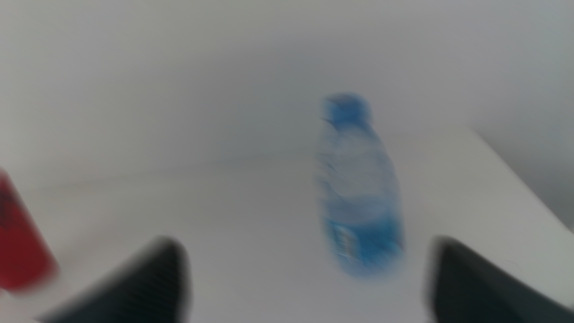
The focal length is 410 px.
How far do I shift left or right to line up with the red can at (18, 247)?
left: 29.9 centimeters
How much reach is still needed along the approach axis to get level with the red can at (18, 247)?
27.9 centimeters
